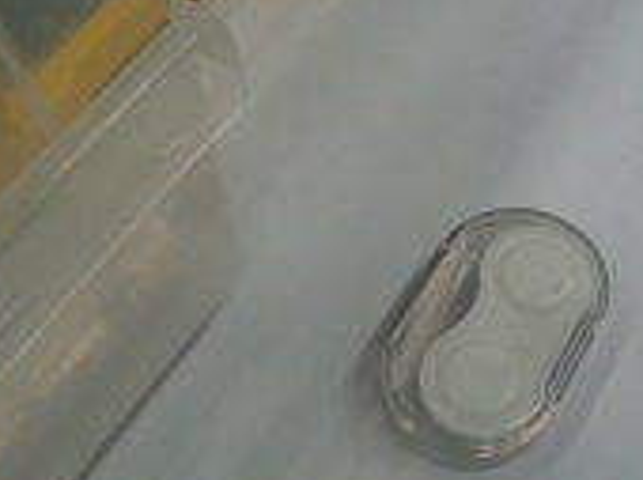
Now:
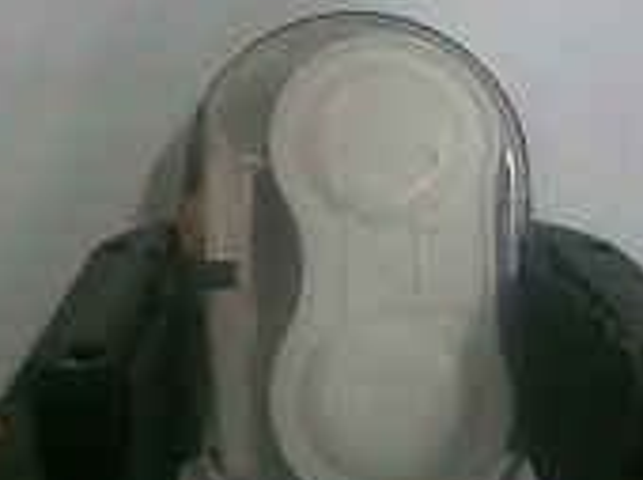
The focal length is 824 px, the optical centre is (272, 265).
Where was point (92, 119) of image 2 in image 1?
[359, 232]
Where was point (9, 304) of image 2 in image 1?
[309, 318]
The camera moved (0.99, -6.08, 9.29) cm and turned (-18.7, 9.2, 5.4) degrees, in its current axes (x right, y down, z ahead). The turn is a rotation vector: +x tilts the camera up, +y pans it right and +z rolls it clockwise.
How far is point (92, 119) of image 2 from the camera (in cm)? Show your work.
Match in image 1: (359, 232)
Lens distortion: small
With the camera's turn undone = (359, 232) rotated by (18.7, -9.2, -5.4) degrees = (210, -53)
Shift in y = -53 - 119 = -172 px
Pixels from centre = -53 - 265 = -318 px
Depth = (focal length * move down - pixels from centre * move ahead) / shift = (824 * (-6.08) - (-318) * 9.29) / (-172) = (-5009.92 - (-2954.22)) / (-172) = -2055.7 / (-172) = 12.0 cm
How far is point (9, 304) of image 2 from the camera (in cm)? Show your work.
Match in image 1: (309, 318)
Lens distortion: small
With the camera's turn undone = (309, 318) rotated by (18.7, -9.2, -5.4) degrees = (166, 46)
Shift in y = 46 - 304 = -258 px
Pixels from centre = 46 - 265 = -219 px
Depth = (focal length * move down - pixels from centre * move ahead) / shift = (824 * (-6.08) - (-219) * 9.29) / (-258) = (-5009.92 - (-2034.51)) / (-258) = -2975.41 / (-258) = 11.5 cm
